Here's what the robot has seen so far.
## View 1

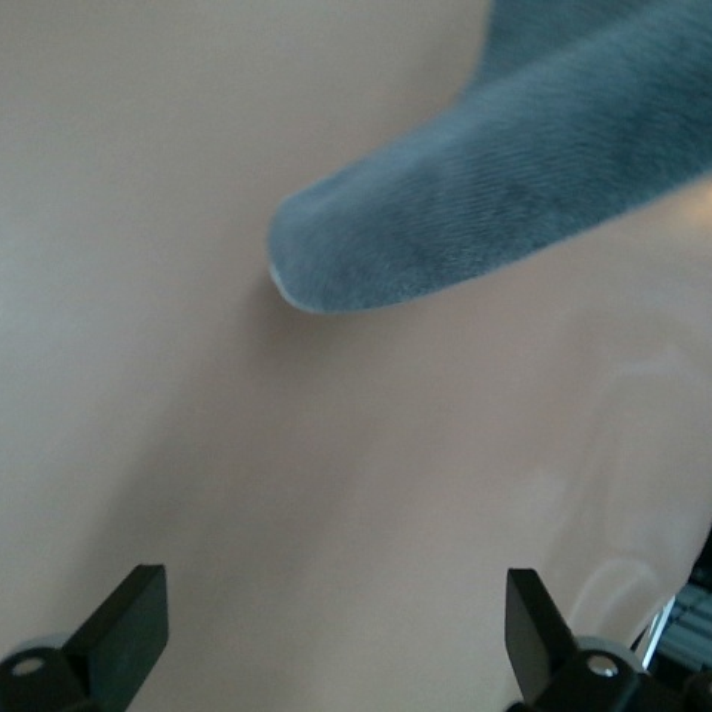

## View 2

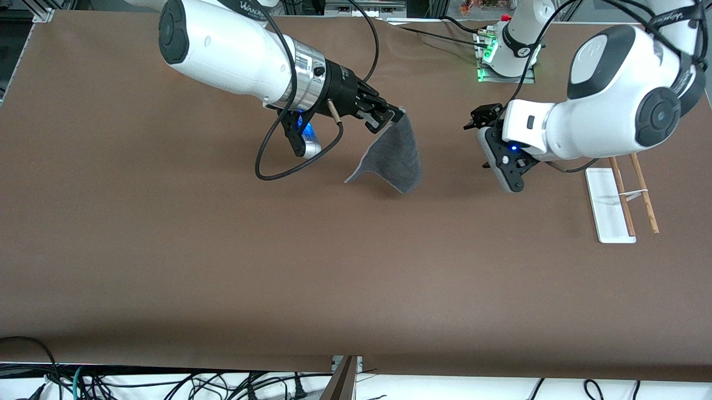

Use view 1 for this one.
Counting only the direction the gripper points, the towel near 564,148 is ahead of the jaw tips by 8.3 cm.
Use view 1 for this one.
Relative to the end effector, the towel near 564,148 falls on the right.
